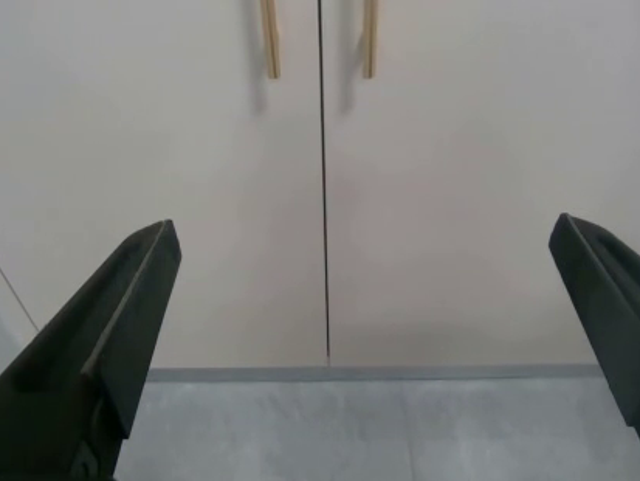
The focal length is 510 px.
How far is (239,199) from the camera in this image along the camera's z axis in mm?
547

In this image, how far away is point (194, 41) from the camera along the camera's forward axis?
440mm

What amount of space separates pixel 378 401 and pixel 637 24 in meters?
0.615

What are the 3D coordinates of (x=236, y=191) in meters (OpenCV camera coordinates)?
(-0.088, -0.051, 0.540)

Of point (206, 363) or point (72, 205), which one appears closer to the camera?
point (72, 205)

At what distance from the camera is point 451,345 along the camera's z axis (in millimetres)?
707

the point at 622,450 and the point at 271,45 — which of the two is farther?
the point at 622,450

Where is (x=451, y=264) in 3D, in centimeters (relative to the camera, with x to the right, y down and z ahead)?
(16.0, 2.9, 60.8)

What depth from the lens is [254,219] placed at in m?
0.565

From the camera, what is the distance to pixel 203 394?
0.823 m

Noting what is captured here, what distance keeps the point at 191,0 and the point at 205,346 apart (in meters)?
0.451

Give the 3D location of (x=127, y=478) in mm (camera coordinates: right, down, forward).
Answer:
(-279, 346, 722)

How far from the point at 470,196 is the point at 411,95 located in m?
0.138

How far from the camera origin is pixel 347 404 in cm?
80.8

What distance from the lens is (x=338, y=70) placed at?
0.457m

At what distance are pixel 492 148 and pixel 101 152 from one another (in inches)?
15.43

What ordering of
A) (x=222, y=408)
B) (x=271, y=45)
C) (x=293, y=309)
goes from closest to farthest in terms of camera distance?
(x=271, y=45) → (x=293, y=309) → (x=222, y=408)

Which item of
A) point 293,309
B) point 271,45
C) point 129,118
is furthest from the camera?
point 293,309

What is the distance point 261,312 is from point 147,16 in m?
0.372

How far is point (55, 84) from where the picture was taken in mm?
465

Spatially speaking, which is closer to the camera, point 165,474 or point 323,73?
point 323,73

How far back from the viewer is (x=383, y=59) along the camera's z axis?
451 mm

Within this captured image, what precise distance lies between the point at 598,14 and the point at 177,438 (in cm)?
75.3
